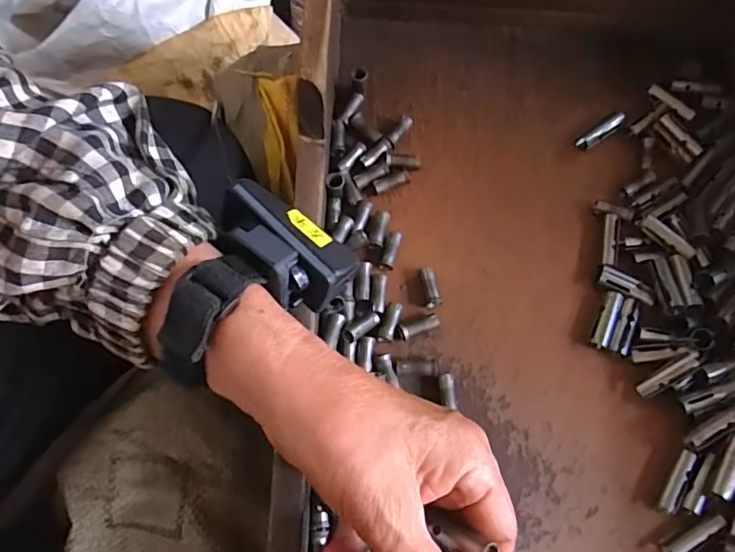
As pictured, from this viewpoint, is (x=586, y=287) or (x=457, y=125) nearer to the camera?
(x=586, y=287)

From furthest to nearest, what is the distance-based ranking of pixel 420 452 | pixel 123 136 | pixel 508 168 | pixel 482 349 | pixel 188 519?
1. pixel 508 168
2. pixel 482 349
3. pixel 188 519
4. pixel 123 136
5. pixel 420 452

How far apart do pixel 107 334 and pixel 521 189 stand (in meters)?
0.27

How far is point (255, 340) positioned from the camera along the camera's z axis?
0.22 metres

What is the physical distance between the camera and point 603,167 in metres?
0.38

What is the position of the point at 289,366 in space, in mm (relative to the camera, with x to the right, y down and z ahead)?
(-31, 35, 213)

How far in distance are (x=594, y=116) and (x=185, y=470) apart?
1.172 feet

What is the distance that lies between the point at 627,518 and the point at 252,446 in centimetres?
22.3

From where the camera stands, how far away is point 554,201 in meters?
0.38

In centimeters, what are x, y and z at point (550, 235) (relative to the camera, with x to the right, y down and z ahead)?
(12.4, -2.7, 36.8)

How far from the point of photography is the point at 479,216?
374 mm

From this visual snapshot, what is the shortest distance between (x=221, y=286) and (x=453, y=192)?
20.6cm

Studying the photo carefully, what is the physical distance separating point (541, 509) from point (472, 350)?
3.88 inches

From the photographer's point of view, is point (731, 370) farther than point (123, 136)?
Yes

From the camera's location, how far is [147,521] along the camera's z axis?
30.4 cm

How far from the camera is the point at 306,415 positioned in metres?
0.21

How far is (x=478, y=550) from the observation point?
0.21 meters

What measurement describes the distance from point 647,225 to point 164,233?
0.29 m

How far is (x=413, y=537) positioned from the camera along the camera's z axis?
199mm

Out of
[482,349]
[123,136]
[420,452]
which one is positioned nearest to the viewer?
[420,452]

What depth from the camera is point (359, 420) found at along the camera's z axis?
0.21m

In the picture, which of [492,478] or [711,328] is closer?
[492,478]

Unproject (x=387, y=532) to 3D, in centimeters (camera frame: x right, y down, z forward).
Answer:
(0.7, 9.2, 19.6)
